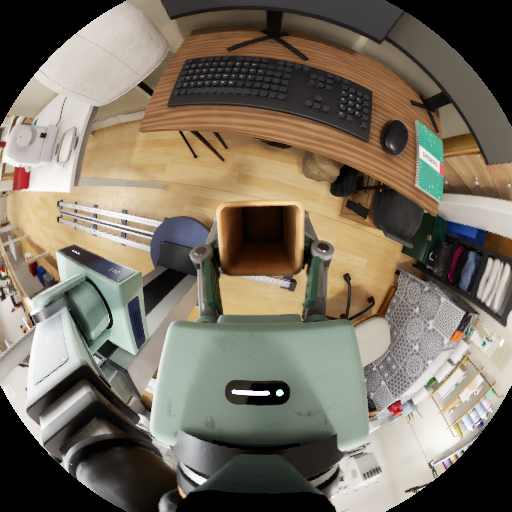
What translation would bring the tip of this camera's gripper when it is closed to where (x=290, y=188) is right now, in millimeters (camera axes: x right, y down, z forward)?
(205, -392, 849)

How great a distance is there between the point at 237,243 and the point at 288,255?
46 mm

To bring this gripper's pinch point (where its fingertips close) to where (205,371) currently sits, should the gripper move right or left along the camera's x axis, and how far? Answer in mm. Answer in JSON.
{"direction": "left", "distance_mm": 21}

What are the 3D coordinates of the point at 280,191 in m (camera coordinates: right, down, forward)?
(0.149, -0.392, 0.993)

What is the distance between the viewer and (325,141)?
27.0cm

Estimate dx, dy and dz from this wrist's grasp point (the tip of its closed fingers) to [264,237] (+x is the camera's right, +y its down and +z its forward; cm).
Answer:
(0.4, -0.1, 5.4)

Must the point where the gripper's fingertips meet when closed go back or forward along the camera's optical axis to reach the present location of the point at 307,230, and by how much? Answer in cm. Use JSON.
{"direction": "back", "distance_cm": 2.3}

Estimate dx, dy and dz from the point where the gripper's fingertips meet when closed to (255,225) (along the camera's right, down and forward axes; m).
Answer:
(-0.005, -0.014, 0.051)

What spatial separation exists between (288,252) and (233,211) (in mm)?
55

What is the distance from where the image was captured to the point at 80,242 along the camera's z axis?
3.867ft

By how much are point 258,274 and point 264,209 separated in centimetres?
9.8

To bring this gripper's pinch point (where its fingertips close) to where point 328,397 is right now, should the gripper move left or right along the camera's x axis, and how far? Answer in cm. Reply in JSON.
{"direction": "right", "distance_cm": 1.6}

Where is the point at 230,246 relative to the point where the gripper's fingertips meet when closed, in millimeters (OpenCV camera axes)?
(-23, 13, -15)

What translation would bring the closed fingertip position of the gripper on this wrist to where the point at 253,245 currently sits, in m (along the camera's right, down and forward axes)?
(-0.007, 0.009, 0.037)

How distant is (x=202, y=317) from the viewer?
0.236 ft

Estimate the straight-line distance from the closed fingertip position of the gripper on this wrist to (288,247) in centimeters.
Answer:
2.8

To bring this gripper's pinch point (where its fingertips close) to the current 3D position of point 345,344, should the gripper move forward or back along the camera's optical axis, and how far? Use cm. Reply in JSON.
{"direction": "back", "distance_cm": 8.8}

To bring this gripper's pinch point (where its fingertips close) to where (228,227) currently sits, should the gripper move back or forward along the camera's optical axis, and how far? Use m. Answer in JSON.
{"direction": "back", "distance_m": 0.021}

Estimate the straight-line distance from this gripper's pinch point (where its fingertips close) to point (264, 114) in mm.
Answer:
289

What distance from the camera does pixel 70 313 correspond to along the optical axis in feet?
0.658
